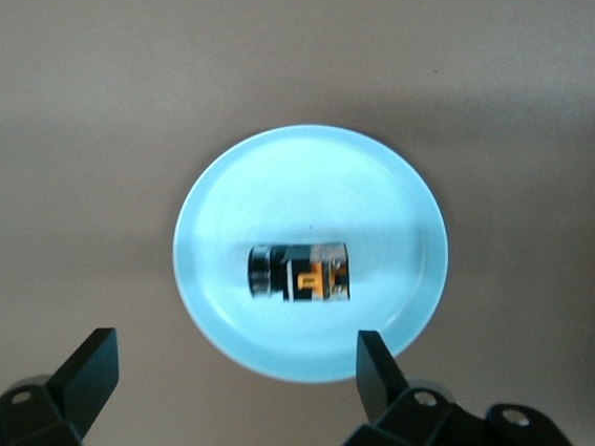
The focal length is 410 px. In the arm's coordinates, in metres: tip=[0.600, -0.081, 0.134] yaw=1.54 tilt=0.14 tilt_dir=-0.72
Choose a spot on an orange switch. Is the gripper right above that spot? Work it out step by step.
Orange switch: pixel (300, 271)
Where the gripper would land: (261, 261)
Gap right in the image ≈ 0.026 m
Gap up in the image ≈ -0.004 m
Image right, in the arm's axes = (cos(yaw), sin(yaw)) = (cos(1.54), sin(1.54)) = (0.031, 1.000)
Image up, in the arm's axes = (-sin(yaw), cos(yaw)) = (-1.000, 0.031)
Move = gap right * image right + gap up * image up = 0.026 * (0.031, 1.000) + (-0.004) * (-1.000, 0.031) = (0.005, 0.026) m
New position = tip + move = (0.600, -0.081) + (0.005, 0.026) = (0.605, -0.055) m
Distance to move = sqrt(0.005^2 + 0.026^2) = 0.026 m
Lined up (within 0.02 m)? 0.026 >= 0.02, so no
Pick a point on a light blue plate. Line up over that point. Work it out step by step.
Light blue plate: pixel (312, 178)
Where the gripper would land: (261, 261)
Gap right in the image ≈ 0.033 m
Gap up in the image ≈ 0.052 m
Image right, in the arm's axes = (cos(yaw), sin(yaw)) = (cos(1.54), sin(1.54)) = (0.031, 1.000)
Image up, in the arm's axes = (-sin(yaw), cos(yaw)) = (-1.000, 0.031)
Move = gap right * image right + gap up * image up = 0.033 * (0.031, 1.000) + 0.052 * (-1.000, 0.031) = (-0.051, 0.035) m
New position = tip + move = (0.600, -0.081) + (-0.051, 0.035) = (0.549, -0.046) m
Distance to move = sqrt((-0.051)^2 + 0.035^2) = 0.062 m
Lined up before moving (within 0.02 m)? 0.062 >= 0.02, so no
